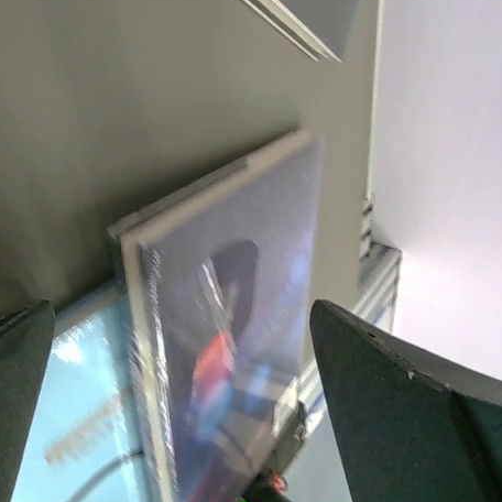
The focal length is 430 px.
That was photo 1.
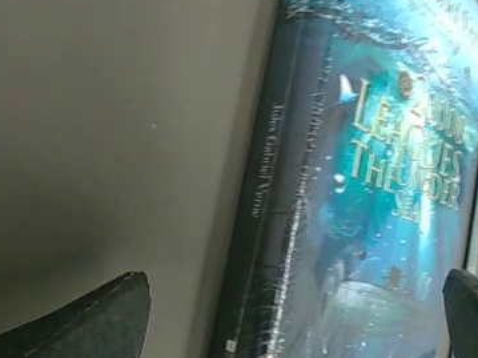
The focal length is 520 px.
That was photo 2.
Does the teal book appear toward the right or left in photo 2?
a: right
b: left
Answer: a
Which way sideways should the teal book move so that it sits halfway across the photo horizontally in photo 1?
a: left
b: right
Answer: b
